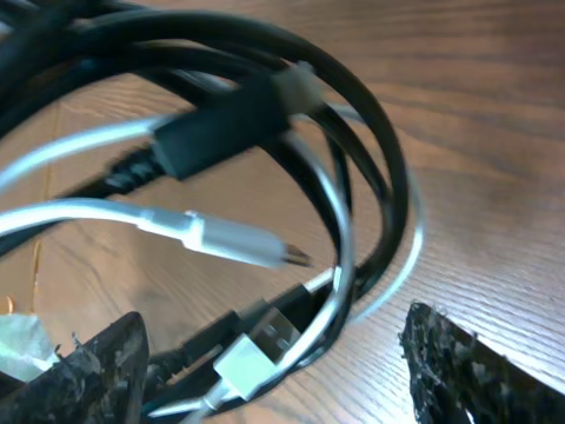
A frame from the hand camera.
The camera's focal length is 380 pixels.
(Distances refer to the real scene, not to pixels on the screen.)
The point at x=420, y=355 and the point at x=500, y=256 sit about 129 mm from each other.
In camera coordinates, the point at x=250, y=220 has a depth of 323 mm.
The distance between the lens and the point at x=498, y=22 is 196 mm.
